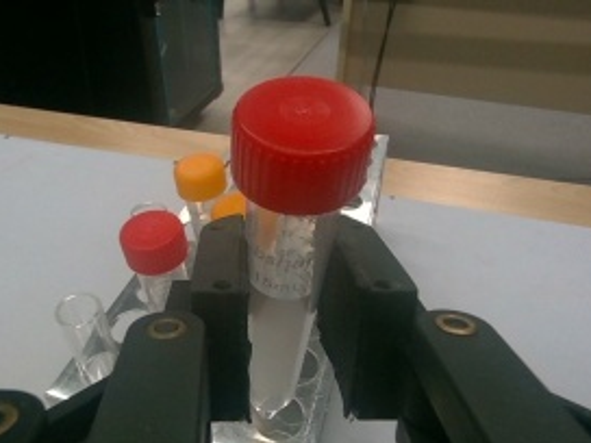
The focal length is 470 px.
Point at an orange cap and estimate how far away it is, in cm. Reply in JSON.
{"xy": [200, 168], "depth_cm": 18.8}
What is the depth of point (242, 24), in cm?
324.4
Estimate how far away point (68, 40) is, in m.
1.355
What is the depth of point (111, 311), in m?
0.207
